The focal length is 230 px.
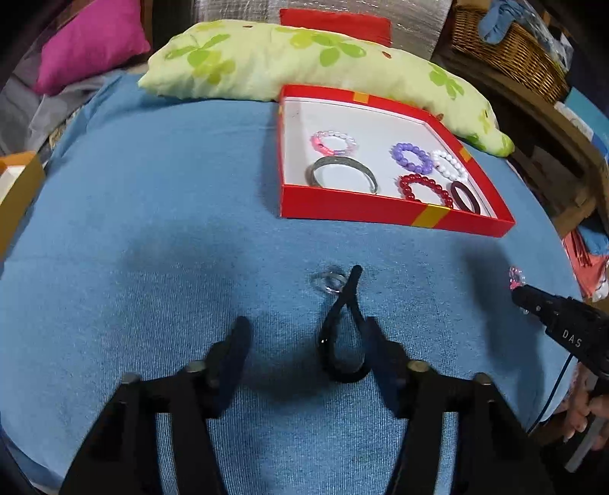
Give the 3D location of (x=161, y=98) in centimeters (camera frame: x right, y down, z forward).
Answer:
(-26.3, -29.9, 29.0)

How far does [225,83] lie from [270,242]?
29.5 centimetres

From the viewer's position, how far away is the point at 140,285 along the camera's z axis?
0.13 metres

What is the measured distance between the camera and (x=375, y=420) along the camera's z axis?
0.11 metres

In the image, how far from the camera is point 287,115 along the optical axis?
0.876 feet

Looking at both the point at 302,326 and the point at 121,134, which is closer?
the point at 302,326

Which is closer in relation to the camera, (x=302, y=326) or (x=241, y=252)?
(x=302, y=326)

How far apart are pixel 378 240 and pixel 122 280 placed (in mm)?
195

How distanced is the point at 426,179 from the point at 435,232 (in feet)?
0.22

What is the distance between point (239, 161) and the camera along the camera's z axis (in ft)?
0.68

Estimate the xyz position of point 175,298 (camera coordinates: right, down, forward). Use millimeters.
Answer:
(-81, 24, 130)

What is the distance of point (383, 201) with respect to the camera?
0.16 metres

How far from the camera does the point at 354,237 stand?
17.3cm

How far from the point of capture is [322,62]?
0.853 ft

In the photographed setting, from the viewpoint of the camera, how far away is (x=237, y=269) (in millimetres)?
148

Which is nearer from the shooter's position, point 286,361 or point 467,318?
point 286,361

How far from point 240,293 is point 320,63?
1.146ft
